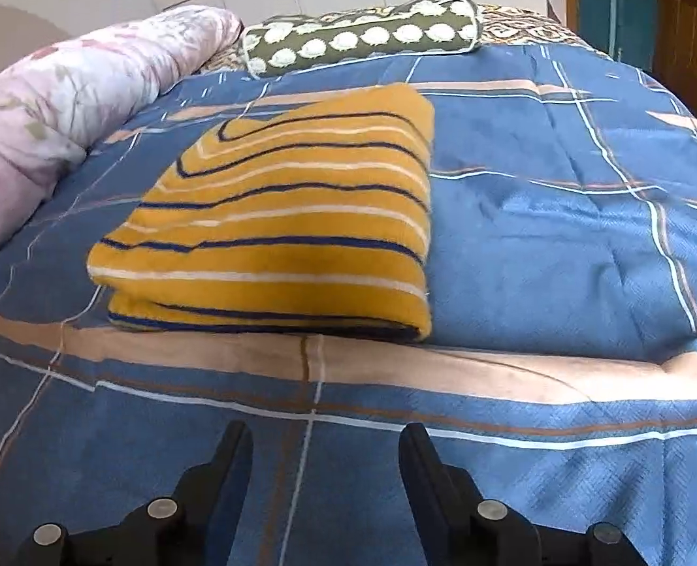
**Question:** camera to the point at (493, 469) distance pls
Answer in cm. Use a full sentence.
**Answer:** The point at (493, 469) is at a depth of 15.0 cm.

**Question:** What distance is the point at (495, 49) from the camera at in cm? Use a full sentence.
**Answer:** The point at (495, 49) appears at a camera distance of 55.0 cm.

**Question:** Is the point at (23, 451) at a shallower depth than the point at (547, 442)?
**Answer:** no

